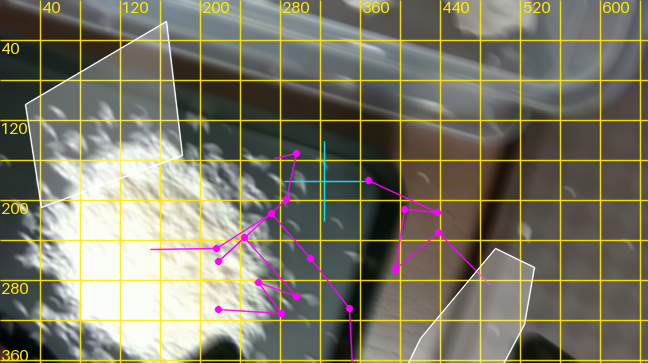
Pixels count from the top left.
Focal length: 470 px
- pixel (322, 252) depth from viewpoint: 232 millimetres
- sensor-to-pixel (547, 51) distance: 179 millimetres
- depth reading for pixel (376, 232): 229 millimetres
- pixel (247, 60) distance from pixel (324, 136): 52 millimetres
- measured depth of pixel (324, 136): 231 millimetres
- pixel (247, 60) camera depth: 233 millimetres
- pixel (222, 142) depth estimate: 235 millimetres
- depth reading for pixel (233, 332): 236 millimetres
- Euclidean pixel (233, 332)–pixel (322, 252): 60 millimetres
